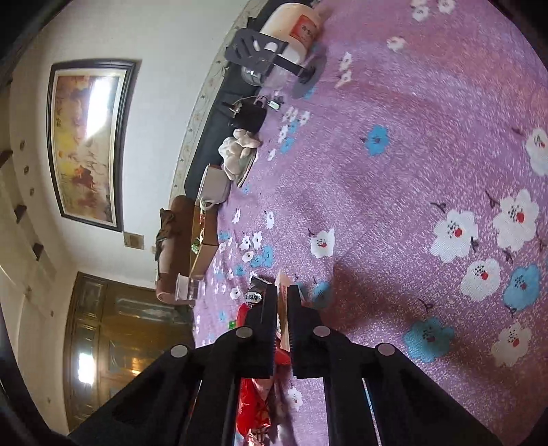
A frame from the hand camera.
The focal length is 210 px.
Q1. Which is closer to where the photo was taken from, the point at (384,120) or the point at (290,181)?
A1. The point at (384,120)

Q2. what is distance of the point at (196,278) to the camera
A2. 21 in

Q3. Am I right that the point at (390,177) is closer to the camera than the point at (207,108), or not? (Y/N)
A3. Y

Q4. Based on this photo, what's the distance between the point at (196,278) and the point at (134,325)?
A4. 121 in

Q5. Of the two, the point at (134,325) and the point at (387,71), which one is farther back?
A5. The point at (134,325)

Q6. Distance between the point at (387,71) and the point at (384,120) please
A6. 2 in

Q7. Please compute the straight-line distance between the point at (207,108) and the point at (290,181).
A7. 60 in

